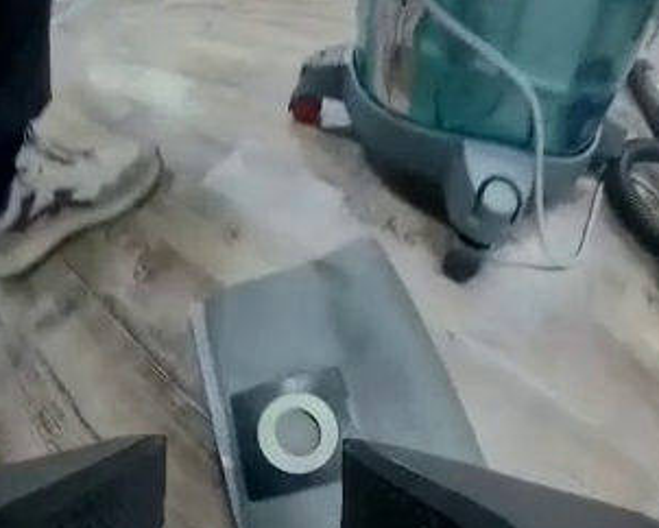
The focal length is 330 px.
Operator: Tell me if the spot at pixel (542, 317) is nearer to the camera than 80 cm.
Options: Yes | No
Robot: Yes
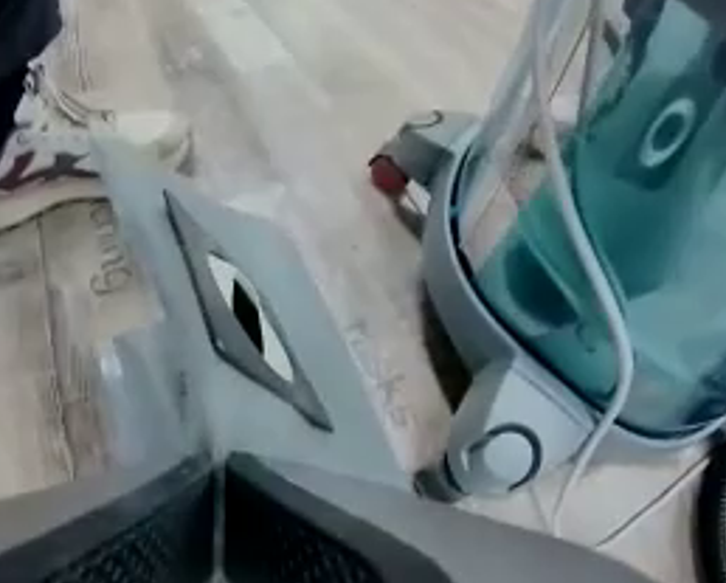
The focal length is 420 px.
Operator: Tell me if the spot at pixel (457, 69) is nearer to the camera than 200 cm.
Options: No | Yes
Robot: Yes
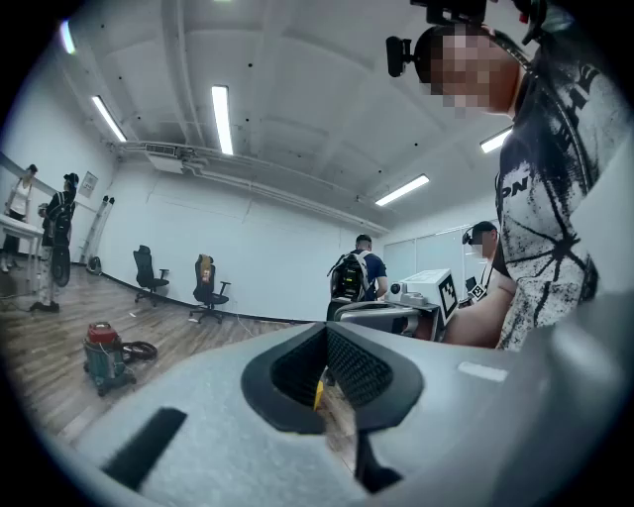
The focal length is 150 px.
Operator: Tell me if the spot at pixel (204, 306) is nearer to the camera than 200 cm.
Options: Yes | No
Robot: No
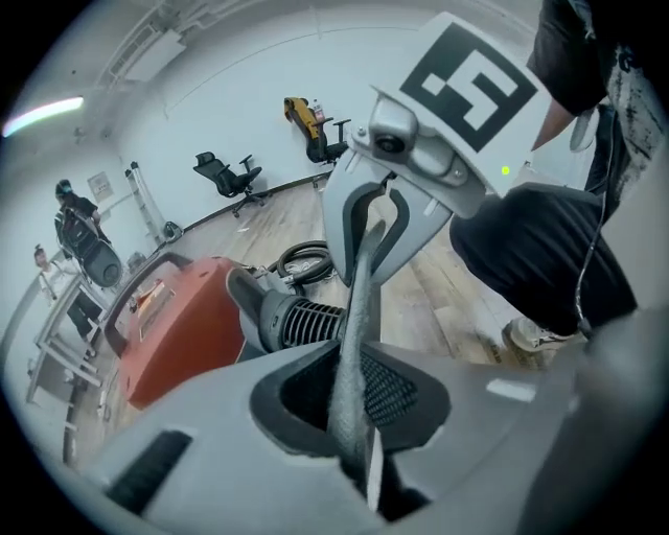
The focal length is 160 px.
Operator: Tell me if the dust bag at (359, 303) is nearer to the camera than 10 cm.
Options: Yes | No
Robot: No
